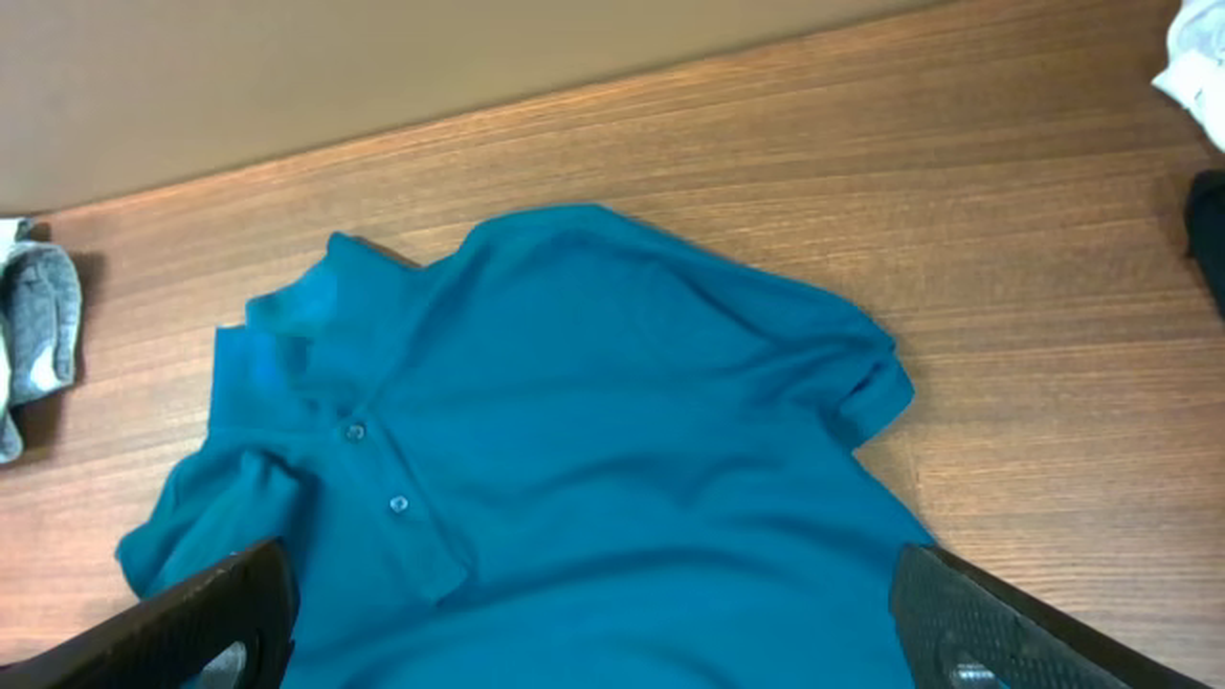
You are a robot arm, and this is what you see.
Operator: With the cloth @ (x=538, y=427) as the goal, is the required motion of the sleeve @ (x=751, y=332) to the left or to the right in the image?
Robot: left
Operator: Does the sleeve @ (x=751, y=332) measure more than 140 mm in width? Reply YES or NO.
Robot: NO
